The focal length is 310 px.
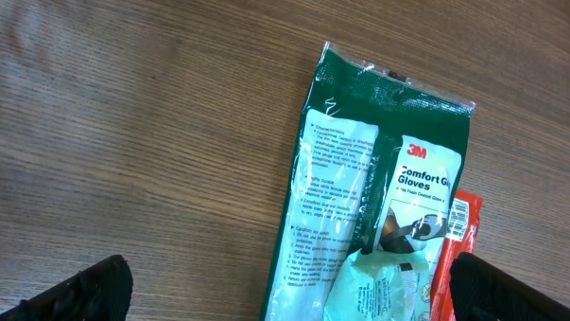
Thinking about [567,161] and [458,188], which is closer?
[458,188]

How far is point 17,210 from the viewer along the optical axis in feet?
0.569

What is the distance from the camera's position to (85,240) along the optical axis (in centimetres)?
18.1

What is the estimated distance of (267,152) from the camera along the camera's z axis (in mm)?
206

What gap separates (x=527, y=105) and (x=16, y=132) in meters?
0.372

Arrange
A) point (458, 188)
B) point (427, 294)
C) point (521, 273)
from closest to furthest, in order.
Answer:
point (427, 294), point (458, 188), point (521, 273)

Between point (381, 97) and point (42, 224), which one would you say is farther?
point (381, 97)

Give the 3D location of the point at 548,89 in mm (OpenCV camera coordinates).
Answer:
(235, -63, 264)

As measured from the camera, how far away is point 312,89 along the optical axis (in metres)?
0.205

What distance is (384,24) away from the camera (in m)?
0.226

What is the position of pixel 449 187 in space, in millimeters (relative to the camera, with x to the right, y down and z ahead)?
(123, 20, 226)

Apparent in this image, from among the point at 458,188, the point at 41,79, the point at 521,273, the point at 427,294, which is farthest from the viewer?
the point at 521,273

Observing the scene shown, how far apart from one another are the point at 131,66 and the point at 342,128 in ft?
0.447

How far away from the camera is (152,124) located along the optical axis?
0.190 metres

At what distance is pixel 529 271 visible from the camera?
0.265 meters

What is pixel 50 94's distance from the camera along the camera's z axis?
0.579ft

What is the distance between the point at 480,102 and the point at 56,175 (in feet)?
1.004

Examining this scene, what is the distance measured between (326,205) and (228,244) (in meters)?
0.069

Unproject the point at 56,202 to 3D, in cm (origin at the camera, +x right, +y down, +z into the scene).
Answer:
(-13.1, 2.4, 17.8)

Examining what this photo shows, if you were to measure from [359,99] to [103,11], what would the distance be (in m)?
0.167

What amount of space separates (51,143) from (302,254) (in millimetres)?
161

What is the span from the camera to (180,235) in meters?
0.194

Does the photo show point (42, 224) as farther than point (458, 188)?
No
